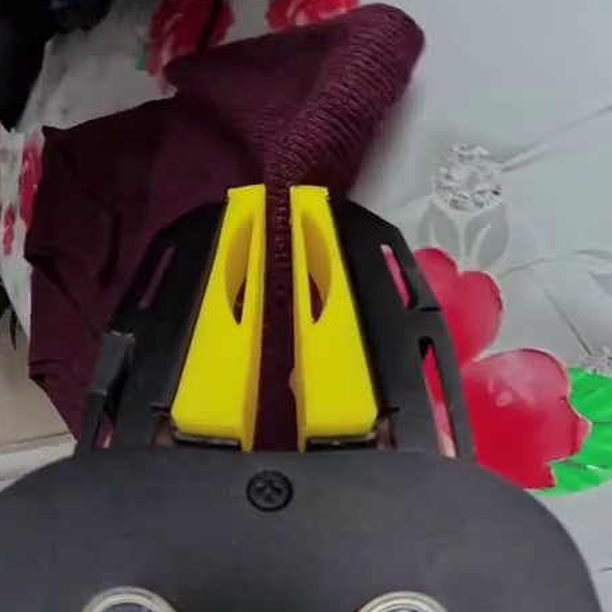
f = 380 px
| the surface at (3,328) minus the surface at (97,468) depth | 130 cm |
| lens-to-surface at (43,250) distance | 45 cm |
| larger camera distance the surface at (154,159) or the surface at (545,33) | the surface at (154,159) |
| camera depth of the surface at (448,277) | 18 cm |
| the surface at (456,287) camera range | 18 cm |
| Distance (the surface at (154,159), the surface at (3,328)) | 159 cm |
